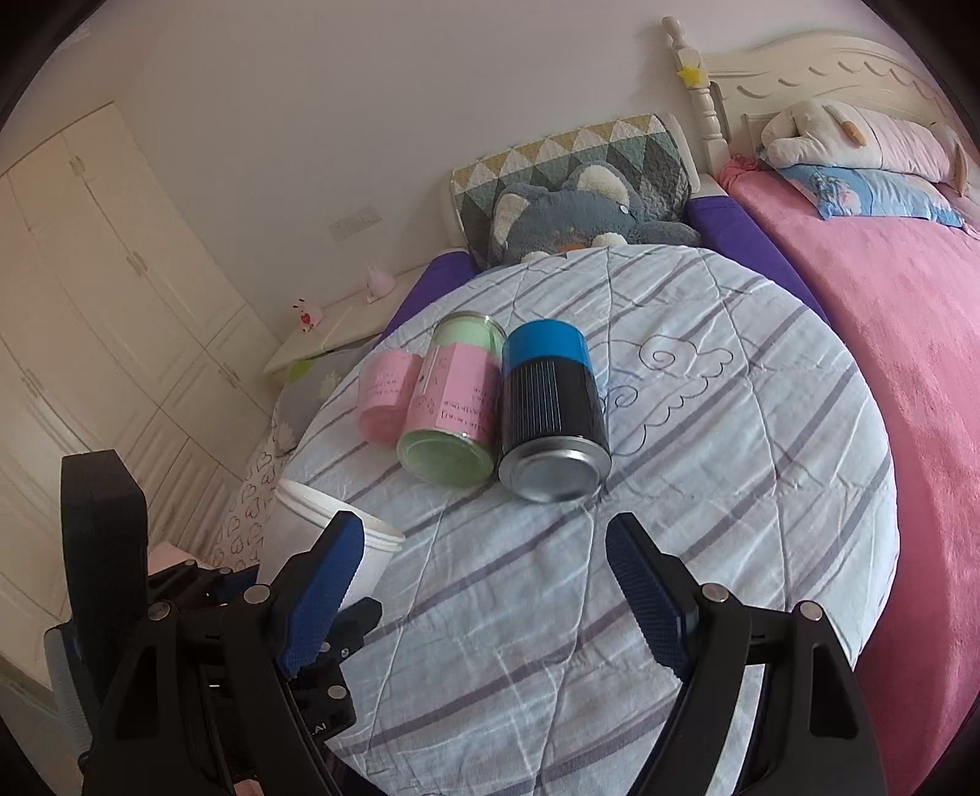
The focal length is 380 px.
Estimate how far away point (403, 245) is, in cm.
135.3
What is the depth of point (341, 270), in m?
1.509
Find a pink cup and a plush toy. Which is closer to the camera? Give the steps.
Pink cup: pixel (383, 398), depth ≈ 30.1 cm
Plush toy: pixel (576, 209), depth ≈ 78.5 cm
Compare the depths: 30.1 < 78.5
Answer: pink cup
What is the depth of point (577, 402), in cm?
20.7
